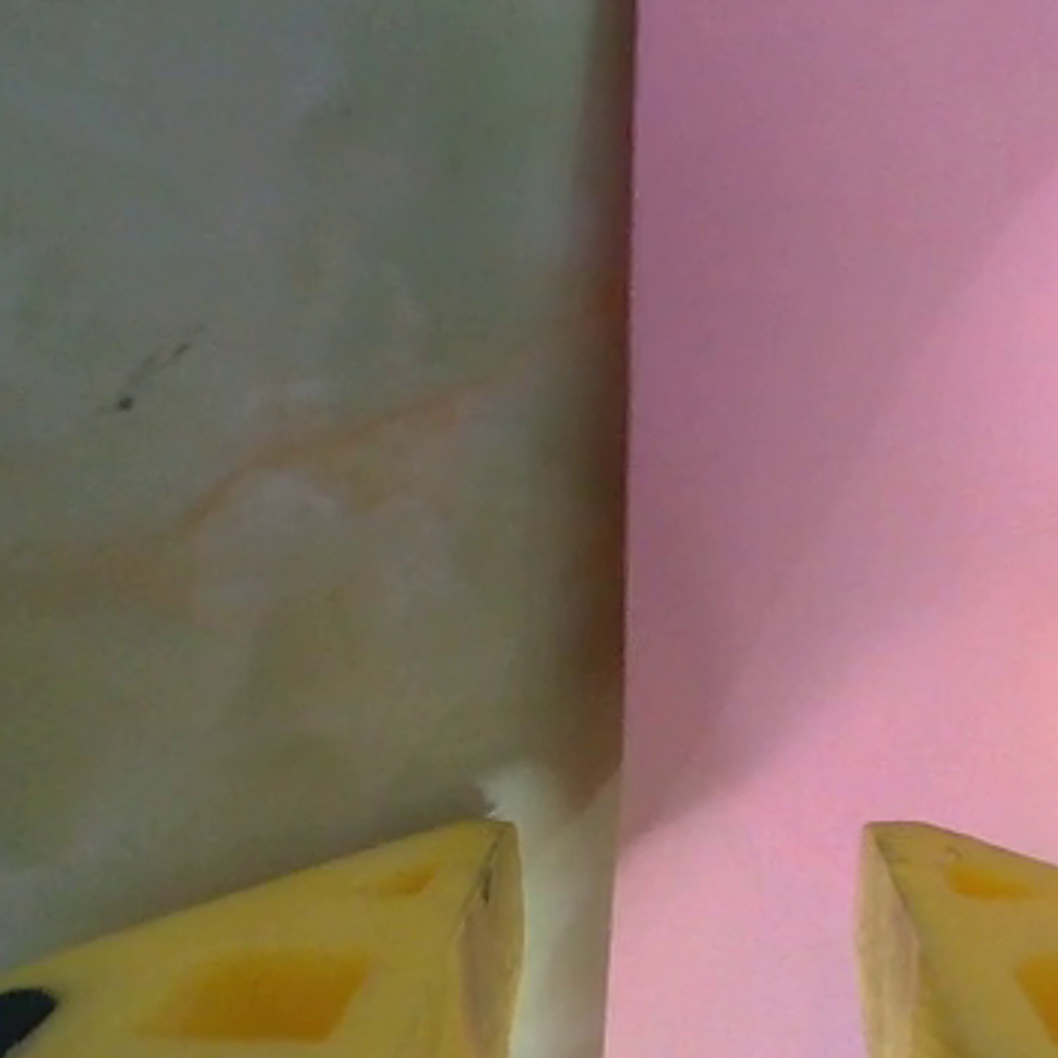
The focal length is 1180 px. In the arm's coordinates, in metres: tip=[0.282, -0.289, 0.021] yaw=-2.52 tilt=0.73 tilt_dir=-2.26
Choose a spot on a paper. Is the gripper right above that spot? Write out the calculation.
Paper: pixel (975, 319)
Spot straight below the gripper: (621, 755)
Gap right in the image: about 0.042 m
Gap up in the image: about 0.033 m
Image right, in the arm's axes = (cos(yaw), sin(yaw)) = (cos(-2.52), sin(-2.52)) = (-0.813, -0.582)
Image up, in the arm's axes = (-sin(yaw), cos(yaw)) = (0.582, -0.813)
Move = gap right * image right + gap up * image up = 0.042 * (-0.813, -0.582) + 0.033 * (0.582, -0.813) = (-0.015, -0.051) m
Goal = tip + move = (0.282, -0.289) + (-0.015, -0.051) = (0.267, -0.340) m
Length of the move = sqrt((-0.015)^2 + (-0.051)^2) = 0.053 m
Lined up (within 0.02 m)? 0.053 >= 0.02, so no
